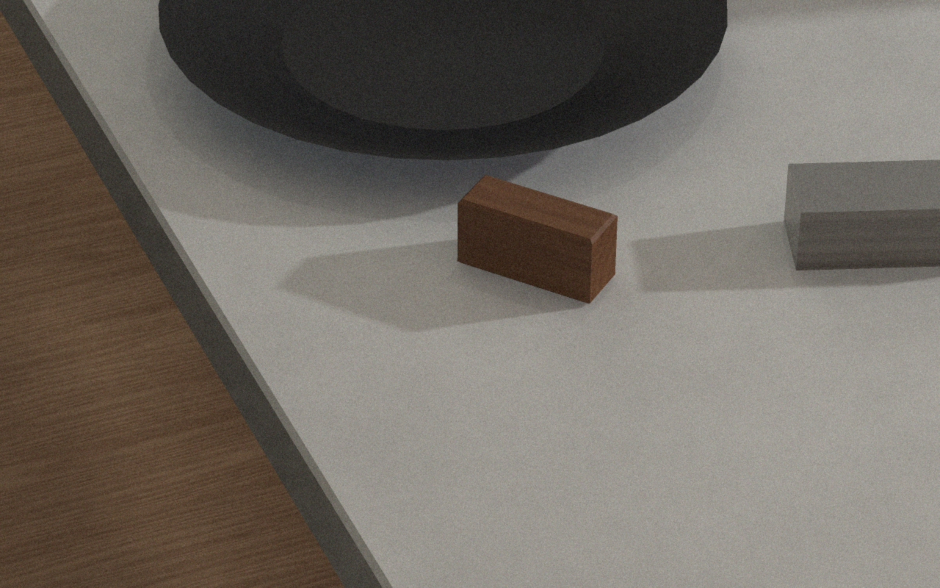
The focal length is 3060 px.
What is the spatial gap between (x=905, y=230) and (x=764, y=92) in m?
0.118

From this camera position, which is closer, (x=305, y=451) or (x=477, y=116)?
(x=305, y=451)

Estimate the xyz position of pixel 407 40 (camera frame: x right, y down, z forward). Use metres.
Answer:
(-0.024, -0.096, 1.151)

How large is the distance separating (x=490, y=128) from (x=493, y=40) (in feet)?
0.206

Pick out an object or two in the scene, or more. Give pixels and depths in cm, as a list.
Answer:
- block (537, 238): 101.6 cm

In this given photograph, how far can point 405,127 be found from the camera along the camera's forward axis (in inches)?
43.36

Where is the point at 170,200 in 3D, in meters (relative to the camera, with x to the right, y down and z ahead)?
(-0.105, -0.033, 1.070)

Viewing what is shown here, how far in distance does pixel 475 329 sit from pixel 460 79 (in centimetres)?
14.9

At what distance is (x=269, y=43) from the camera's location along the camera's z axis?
1.144 meters

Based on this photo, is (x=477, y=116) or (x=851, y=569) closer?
(x=851, y=569)

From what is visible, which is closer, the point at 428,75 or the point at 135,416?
the point at 428,75

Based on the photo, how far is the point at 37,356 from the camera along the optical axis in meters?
2.283

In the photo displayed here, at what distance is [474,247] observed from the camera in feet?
3.387

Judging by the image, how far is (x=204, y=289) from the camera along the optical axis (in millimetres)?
1029

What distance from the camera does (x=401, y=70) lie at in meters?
1.133

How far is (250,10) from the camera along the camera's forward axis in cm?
115.7

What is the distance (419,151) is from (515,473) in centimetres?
15.7

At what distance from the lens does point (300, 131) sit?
1071 mm
